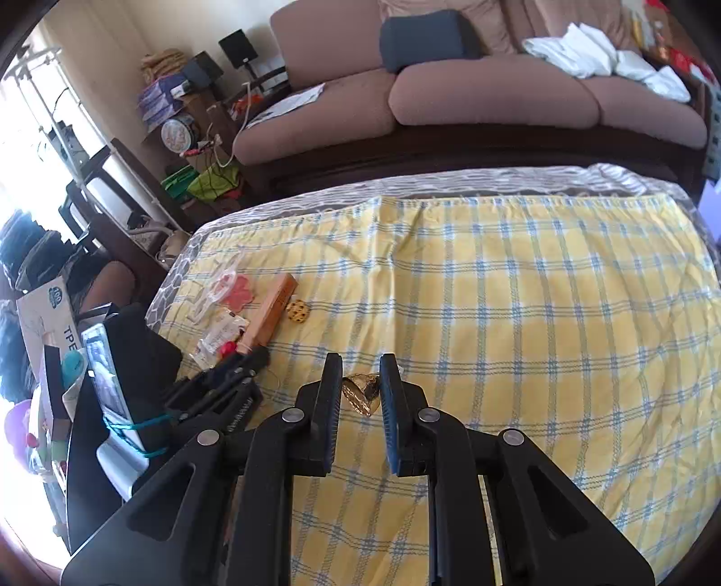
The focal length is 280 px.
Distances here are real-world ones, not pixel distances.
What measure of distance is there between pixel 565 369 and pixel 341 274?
0.735 ft

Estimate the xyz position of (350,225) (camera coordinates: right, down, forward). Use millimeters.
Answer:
(-10, -77, 322)

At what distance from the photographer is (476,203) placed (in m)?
0.280

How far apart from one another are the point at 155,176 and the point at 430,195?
1.788 meters

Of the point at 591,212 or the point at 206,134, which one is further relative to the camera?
the point at 206,134

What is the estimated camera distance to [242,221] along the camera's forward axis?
44.0 cm

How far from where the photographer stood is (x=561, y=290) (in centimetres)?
19.1

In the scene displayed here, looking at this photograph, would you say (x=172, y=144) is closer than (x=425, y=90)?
No

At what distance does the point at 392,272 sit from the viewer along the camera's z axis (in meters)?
0.252

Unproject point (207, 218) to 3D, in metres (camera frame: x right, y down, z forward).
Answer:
(-0.876, -0.414, 1.400)

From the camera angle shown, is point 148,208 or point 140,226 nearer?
point 140,226

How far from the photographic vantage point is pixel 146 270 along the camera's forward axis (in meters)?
0.772

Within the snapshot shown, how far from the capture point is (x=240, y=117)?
891 millimetres

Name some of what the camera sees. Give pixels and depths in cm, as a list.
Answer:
- gold foil candy [361, 392]: 12.0 cm
- yellow checked cloth [541, 316]: 18.8 cm

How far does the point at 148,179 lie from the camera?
0.945m

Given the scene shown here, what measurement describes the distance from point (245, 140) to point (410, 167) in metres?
0.611

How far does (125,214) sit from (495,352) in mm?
1677

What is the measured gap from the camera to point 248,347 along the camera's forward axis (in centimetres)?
24.7
